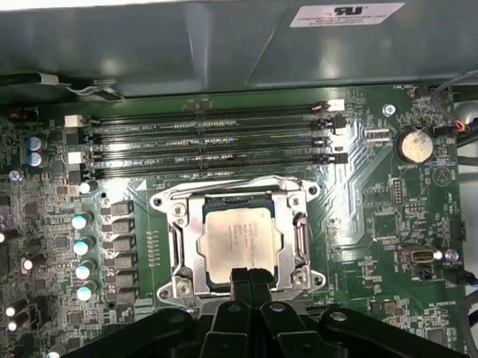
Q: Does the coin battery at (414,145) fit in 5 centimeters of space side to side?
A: Yes.
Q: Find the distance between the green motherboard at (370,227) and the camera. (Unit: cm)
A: 21.7 centimeters.
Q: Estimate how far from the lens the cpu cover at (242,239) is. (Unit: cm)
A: 20.4 centimeters.
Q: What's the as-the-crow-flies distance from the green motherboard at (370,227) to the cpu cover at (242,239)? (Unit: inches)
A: 3.2 inches.
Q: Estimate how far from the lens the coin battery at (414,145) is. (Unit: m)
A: 0.213 meters.
